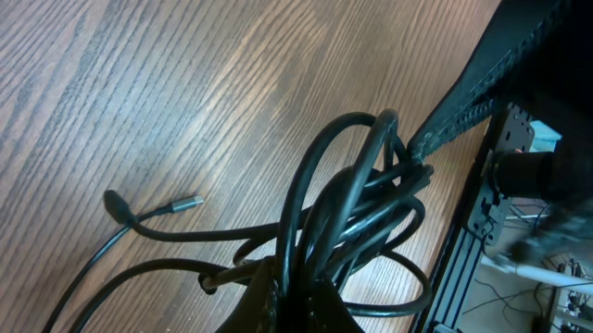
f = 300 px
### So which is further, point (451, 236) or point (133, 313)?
Point (451, 236).

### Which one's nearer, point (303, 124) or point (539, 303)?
Point (303, 124).

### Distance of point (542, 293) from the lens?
About 1.803 m.

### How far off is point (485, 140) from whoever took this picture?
About 0.455 m.

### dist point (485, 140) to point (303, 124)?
About 0.304 m.

